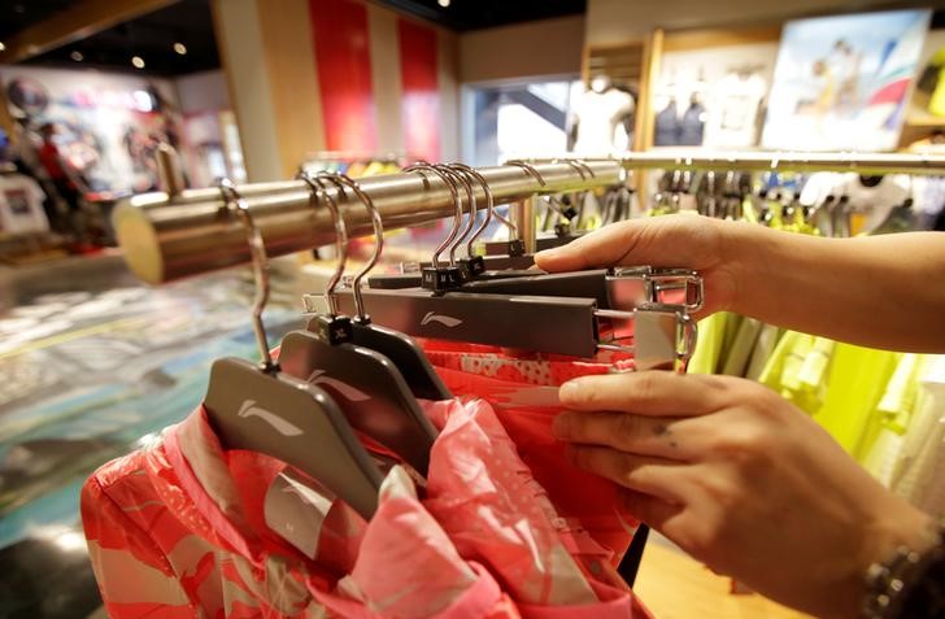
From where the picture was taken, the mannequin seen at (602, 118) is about 294.4 cm away.
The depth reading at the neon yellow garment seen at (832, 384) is 96.6 cm.
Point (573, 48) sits 419.8 cm from the camera.
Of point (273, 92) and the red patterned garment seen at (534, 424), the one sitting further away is point (273, 92).
